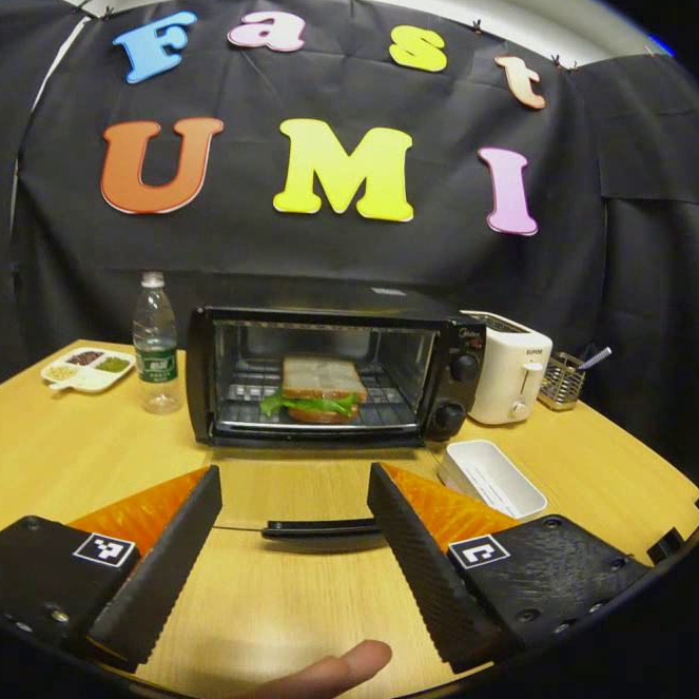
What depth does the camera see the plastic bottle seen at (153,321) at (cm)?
40

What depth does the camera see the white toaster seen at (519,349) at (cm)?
39

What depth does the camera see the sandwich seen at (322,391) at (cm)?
38

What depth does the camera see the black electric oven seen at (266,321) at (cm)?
33

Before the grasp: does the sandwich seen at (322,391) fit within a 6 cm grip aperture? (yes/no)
no

